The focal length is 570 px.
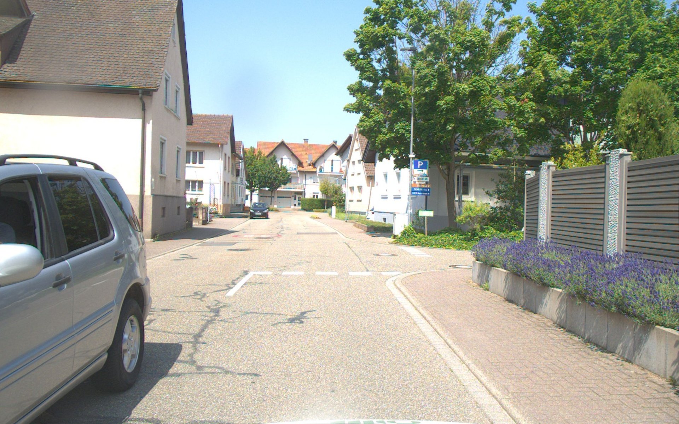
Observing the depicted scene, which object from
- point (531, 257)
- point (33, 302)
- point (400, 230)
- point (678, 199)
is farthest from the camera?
point (400, 230)

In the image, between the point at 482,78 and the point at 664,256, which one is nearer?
the point at 664,256

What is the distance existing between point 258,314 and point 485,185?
25461 millimetres

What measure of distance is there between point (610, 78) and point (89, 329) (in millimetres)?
23585

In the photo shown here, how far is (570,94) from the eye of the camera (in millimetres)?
24758

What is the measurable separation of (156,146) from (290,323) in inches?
647

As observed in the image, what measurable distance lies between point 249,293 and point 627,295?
600 cm

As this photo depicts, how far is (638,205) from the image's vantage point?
6734 mm

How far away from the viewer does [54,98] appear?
20615mm

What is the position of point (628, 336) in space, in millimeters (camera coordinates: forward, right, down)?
(5626, 2791, 1200)

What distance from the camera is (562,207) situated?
350 inches

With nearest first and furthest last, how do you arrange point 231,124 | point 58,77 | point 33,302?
point 33,302 → point 58,77 → point 231,124

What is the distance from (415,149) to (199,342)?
19127 millimetres

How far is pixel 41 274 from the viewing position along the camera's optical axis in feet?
10.1

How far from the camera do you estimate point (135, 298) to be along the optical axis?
4.72 meters

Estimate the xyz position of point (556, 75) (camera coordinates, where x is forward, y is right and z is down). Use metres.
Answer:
(22.49, 8.32, -4.99)

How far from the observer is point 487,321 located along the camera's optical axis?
24.5 ft

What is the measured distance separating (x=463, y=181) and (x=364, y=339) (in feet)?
84.8

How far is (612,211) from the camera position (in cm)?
732

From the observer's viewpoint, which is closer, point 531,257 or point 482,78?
point 531,257

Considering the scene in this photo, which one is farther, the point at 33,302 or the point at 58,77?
the point at 58,77

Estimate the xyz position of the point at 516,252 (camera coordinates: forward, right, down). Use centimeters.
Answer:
(850, 255, 62)

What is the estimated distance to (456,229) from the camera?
83.0ft
